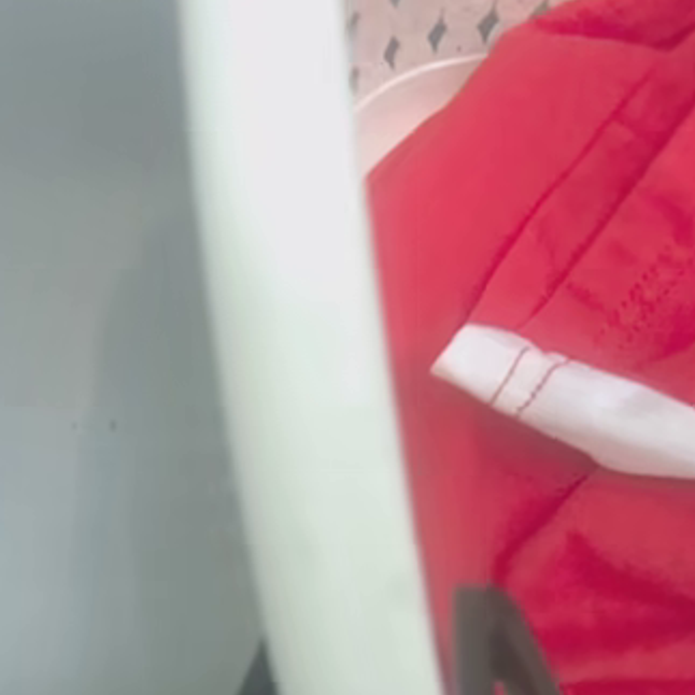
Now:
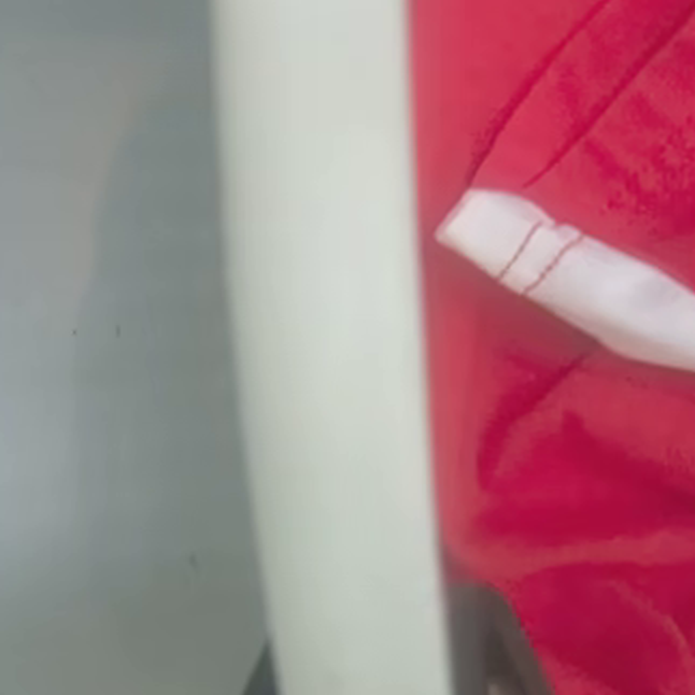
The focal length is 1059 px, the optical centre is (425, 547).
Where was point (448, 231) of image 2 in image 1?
[441, 363]
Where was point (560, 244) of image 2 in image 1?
[547, 365]
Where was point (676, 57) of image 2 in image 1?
[642, 203]
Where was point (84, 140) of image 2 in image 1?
[105, 322]
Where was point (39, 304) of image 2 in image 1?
[61, 471]
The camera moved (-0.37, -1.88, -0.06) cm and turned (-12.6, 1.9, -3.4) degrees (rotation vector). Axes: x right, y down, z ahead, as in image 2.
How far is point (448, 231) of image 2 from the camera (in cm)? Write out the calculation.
Same point in image 1: (441, 363)
Lens distortion: small
With the camera's turn undone = (441, 363) rotated by (12.6, -1.9, 3.4) degrees = (424, 110)
Disparity in y = 110 - 231 = -121 px
Pixels from centre = 110 - 547 = -437 px
Depth = (focal length × move down - pixels from centre × move ahead) / disparity = (1059 × (-1.88) - (-437) × (-0.06)) / (-121) = (-1990.92 - 26.22) / (-121) = -2017.14 / (-121) = 16.7 cm
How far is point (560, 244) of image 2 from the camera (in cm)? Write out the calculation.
Same point in image 1: (547, 365)
Lens distortion: small
With the camera's turn undone = (547, 365) rotated by (12.6, -1.9, 3.4) degrees = (537, 120)
Disparity in y = 120 - 244 = -124 px
Pixels from centre = 120 - 547 = -427 px
Depth = (focal length × move down - pixels from centre × move ahead) / disparity = (1059 × (-1.88) - (-427) × (-0.06)) / (-124) = (-1990.92 - 25.62) / (-124) = -2016.54 / (-124) = 16.3 cm
